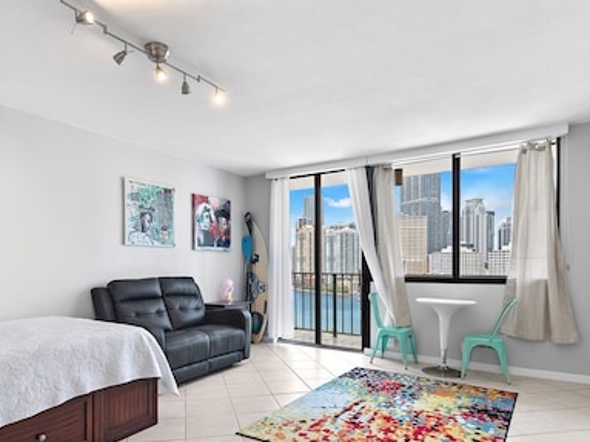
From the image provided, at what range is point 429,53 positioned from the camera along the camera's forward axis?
2546mm

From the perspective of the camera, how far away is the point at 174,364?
11.0 feet

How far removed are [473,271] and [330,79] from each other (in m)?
2.84

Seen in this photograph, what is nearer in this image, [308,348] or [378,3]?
[378,3]

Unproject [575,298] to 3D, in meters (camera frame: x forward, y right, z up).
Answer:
(3.95, 2.68, -0.77)

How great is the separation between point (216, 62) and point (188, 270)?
295cm

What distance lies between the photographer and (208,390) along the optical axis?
3413 mm

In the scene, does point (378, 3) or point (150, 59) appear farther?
point (150, 59)

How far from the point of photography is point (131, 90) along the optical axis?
2892 mm

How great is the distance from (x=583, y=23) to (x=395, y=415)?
2711mm

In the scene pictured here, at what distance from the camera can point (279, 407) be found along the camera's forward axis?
3.04 meters

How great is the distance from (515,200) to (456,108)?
1.39 m

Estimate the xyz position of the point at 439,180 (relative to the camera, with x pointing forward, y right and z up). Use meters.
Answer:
(4.77, 1.66, 0.44)

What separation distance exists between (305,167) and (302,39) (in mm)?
3096

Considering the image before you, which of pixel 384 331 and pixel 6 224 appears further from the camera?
pixel 384 331

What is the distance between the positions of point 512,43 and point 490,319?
2.85m

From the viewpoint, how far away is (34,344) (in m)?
2.08

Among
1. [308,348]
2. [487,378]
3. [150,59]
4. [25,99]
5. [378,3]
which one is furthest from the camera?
[308,348]

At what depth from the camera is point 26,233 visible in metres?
3.15

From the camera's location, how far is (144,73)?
266 cm

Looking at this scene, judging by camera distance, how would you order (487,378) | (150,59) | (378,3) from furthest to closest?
(487,378) > (150,59) > (378,3)

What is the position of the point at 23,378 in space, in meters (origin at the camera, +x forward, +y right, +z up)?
(1.92, -1.47, -0.85)

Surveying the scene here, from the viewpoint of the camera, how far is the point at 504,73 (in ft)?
9.40
